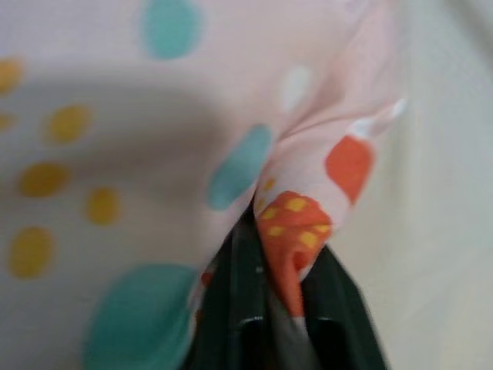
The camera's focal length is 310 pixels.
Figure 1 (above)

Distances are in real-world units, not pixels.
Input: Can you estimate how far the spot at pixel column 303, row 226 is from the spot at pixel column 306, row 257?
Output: 0.007 m
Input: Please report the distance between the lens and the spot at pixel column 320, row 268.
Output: 0.067 m
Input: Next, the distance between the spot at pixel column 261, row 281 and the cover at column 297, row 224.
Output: 0.016 m
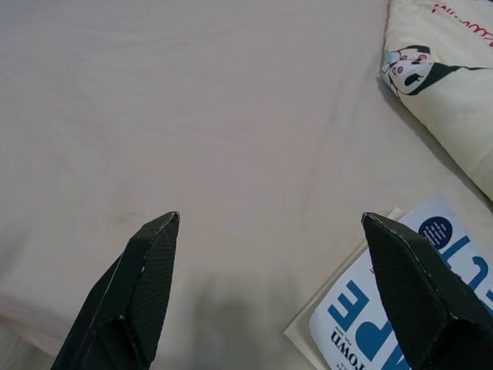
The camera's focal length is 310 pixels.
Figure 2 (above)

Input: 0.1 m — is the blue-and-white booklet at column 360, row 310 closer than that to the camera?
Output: no
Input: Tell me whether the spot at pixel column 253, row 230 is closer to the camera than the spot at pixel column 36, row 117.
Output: yes
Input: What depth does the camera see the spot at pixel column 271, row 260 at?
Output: 0.340 m
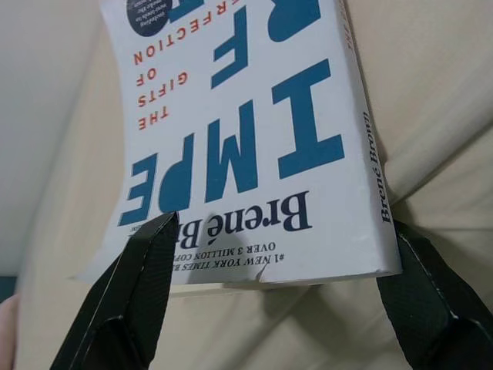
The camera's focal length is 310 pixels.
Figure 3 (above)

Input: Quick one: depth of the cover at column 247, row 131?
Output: 0.125 m
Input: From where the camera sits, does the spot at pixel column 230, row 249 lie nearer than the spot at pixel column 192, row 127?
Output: yes
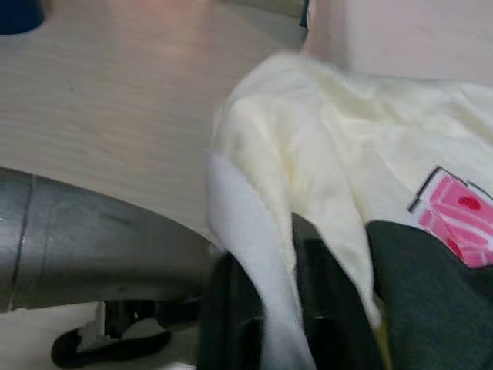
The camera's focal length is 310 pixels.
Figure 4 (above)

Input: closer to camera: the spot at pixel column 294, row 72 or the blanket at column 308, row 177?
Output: the blanket at column 308, row 177
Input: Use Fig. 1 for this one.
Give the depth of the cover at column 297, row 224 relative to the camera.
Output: 0.072 m
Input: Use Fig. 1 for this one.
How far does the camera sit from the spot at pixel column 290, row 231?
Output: 0.071 m
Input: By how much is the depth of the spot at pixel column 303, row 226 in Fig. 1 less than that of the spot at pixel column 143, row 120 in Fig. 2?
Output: 0.376 m
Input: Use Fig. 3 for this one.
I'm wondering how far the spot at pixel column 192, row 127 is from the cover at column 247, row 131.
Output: 0.039 m
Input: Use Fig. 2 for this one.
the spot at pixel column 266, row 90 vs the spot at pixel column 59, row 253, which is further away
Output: the spot at pixel column 266, row 90
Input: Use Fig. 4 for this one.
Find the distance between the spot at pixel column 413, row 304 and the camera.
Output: 0.087 m
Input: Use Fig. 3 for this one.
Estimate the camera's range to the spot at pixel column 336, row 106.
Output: 0.098 m
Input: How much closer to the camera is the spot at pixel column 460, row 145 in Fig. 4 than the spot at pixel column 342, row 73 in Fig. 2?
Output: 0.366 m
